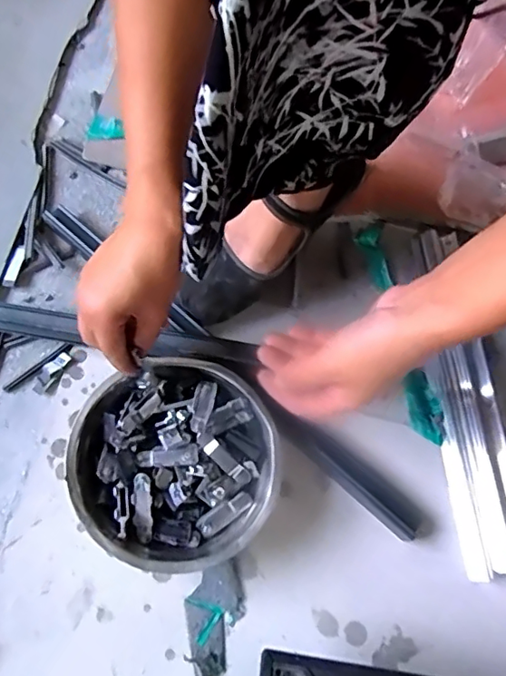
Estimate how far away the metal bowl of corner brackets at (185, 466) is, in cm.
49.1
